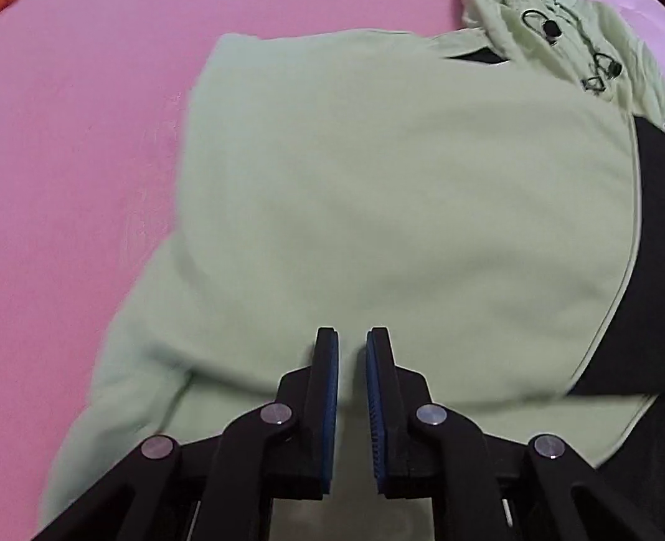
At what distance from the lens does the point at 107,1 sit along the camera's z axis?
0.264 m

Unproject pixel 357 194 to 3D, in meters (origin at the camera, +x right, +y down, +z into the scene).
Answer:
(0.010, -0.030, 0.149)

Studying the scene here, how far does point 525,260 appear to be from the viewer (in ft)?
0.447

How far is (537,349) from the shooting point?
4.95 inches

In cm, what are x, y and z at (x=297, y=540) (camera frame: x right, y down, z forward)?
(-1.2, 8.7, 10.1)

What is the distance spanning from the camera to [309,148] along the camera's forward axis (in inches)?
6.34

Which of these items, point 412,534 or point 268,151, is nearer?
point 412,534

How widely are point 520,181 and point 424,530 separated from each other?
0.146 m

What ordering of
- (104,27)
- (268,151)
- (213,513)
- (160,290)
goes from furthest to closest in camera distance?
(104,27)
(268,151)
(160,290)
(213,513)

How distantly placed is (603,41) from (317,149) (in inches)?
12.92

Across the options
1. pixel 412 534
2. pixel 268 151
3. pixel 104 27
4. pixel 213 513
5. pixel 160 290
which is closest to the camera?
pixel 213 513

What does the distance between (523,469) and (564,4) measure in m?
0.460

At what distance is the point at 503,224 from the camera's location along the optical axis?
143 mm

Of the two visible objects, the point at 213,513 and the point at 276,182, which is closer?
the point at 213,513

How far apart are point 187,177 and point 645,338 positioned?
0.700ft

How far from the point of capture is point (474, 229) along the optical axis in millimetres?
142

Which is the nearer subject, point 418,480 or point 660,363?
point 418,480

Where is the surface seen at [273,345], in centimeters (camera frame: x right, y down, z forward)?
(-2.0, 2.5, 12.4)

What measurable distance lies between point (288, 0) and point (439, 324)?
0.936 feet

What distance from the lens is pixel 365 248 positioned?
0.140 m

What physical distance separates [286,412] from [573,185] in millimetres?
164

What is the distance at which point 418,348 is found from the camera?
12.7 cm

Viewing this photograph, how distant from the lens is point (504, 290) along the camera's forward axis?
0.134 metres
